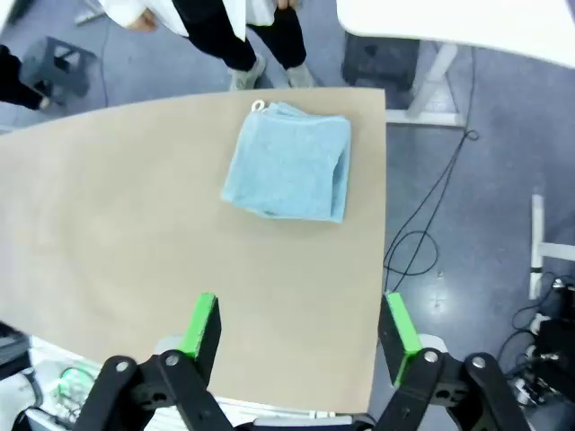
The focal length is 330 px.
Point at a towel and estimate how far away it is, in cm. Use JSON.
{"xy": [290, 162], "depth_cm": 52.0}
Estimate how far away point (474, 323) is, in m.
1.307
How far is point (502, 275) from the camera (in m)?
1.286
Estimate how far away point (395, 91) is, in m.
1.377
